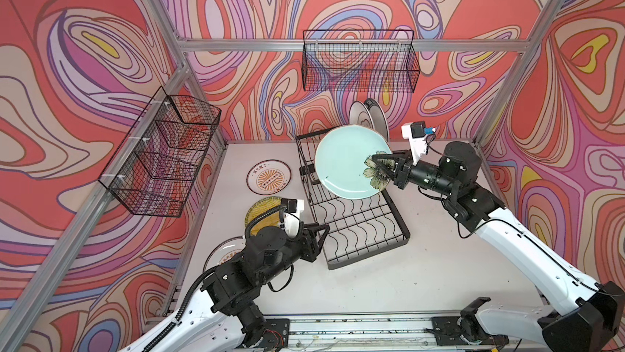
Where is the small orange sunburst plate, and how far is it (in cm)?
(266, 177), 109.8 cm
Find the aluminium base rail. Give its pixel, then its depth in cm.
(382, 344), 74.4 cm
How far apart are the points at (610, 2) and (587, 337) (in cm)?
76.8
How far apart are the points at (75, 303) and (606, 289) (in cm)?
97.9
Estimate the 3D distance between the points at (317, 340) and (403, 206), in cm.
52.3
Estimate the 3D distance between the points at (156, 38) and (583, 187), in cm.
131.7
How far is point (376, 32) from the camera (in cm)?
91.2
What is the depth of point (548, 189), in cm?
84.9
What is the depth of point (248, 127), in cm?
121.2
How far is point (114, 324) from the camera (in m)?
0.67
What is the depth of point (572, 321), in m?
0.40
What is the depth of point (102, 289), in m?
0.64
